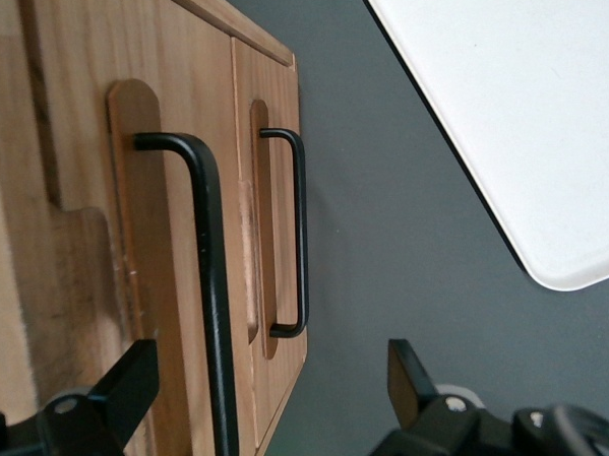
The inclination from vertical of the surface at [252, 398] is 1 deg.
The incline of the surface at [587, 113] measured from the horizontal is 1 deg.
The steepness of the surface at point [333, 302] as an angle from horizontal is 0 deg.
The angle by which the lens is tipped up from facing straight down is 20 deg.
